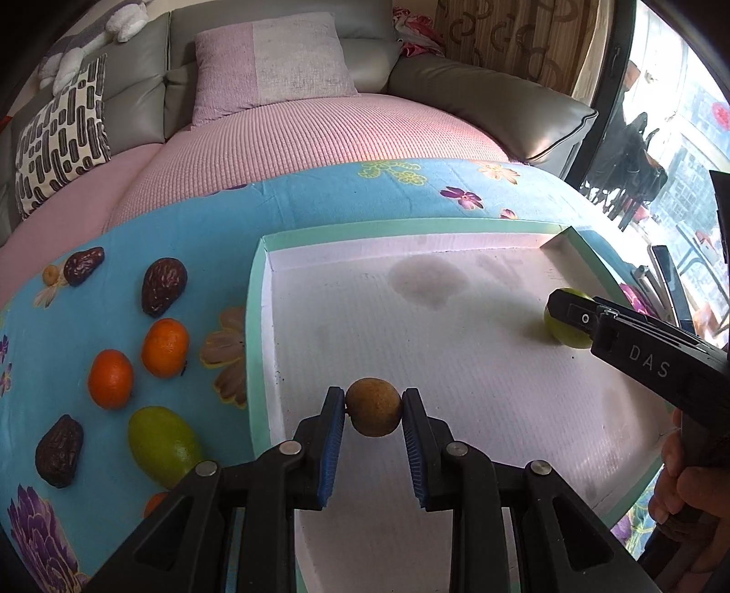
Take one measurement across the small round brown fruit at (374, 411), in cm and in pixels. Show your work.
Physical span ≈ 2.6 cm
Edge pixels: (370, 377), (378, 437)
Apparent span = √((378 − 370)² + (437 − 377)²) = 61 px
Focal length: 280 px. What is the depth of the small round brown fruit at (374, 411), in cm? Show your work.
Distance from the camera = focal length × physical span / apparent span = 280 × 2.6 / 61 = 11.9 cm
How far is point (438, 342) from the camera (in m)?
0.166
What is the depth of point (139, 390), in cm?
13.0
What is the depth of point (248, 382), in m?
0.114
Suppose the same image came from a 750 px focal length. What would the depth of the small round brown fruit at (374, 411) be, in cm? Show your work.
Distance from the camera = focal length × physical span / apparent span = 750 × 2.6 / 61 = 32.0 cm
